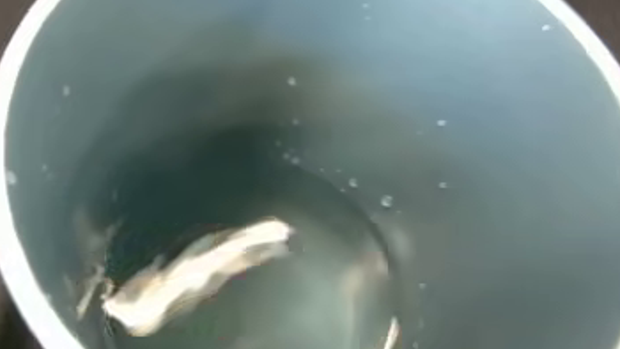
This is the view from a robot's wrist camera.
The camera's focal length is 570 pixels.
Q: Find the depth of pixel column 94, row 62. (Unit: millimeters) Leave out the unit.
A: 83
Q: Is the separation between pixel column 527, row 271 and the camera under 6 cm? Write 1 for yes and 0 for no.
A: 0
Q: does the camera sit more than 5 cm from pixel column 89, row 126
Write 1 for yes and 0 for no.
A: 1
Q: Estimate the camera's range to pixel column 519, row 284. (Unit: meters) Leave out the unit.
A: 0.093
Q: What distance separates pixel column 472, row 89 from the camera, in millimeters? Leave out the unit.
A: 98
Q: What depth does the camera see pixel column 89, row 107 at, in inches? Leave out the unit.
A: 3.4
